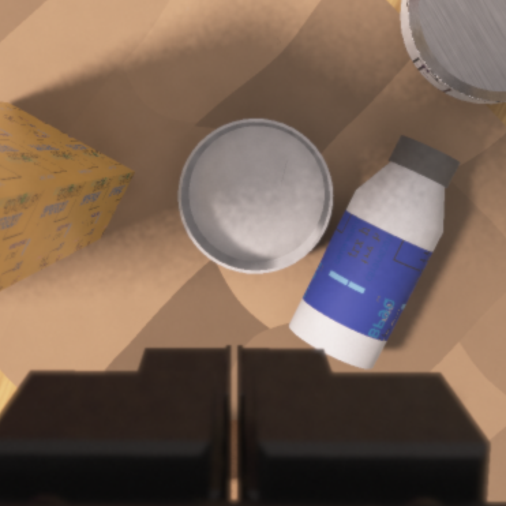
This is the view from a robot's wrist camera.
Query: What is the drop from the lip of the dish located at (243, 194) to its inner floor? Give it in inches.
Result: 0.8
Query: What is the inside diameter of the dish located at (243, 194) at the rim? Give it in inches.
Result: 2.8
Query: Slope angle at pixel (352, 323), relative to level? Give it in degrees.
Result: 3
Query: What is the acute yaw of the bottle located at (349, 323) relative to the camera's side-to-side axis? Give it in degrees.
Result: 64
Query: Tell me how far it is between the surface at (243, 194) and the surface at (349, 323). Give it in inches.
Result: 3.3
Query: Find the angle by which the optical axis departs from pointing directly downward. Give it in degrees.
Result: 7
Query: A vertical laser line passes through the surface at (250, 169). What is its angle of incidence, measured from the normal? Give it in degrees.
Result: 0
